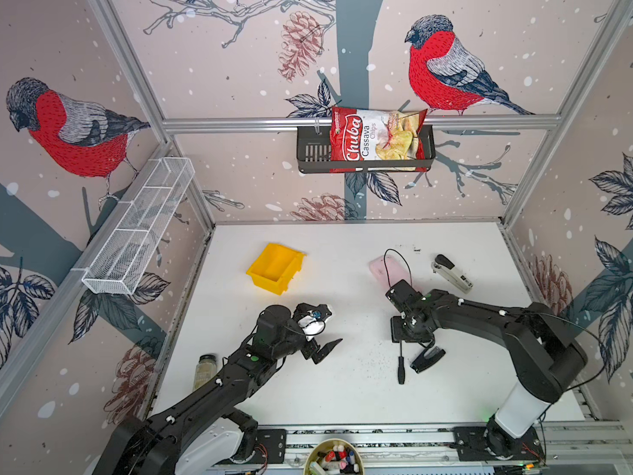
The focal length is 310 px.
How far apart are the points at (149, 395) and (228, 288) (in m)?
0.361
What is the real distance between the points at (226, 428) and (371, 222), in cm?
86.7
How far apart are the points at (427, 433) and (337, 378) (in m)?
0.261
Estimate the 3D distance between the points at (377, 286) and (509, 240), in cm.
58.3
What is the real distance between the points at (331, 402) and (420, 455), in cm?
24.4
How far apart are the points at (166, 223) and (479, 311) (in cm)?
76.3
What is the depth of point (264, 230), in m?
1.227
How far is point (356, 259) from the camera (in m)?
1.106
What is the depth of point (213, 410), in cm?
50.2
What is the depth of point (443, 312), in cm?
62.8
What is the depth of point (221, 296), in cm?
102.7
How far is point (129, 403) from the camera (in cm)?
81.4
